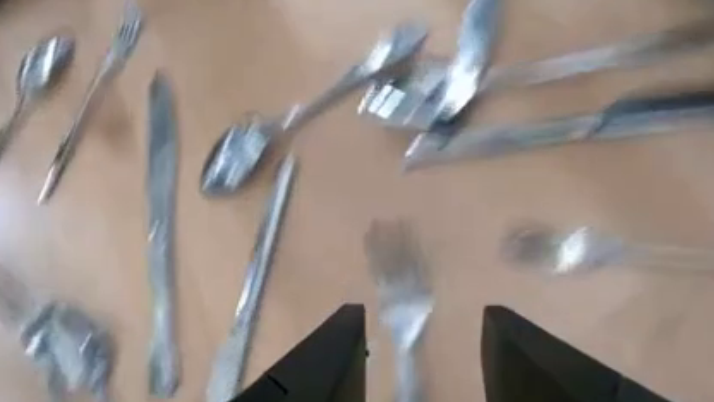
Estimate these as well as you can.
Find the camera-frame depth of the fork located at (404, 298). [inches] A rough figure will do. 13 in
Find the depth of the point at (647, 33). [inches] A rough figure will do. 13 in
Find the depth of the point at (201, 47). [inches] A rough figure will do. 17 in
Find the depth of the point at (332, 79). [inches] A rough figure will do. 15 in
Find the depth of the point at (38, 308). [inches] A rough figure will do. 16 in
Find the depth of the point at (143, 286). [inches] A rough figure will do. 15 in
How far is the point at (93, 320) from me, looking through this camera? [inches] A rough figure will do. 15 in
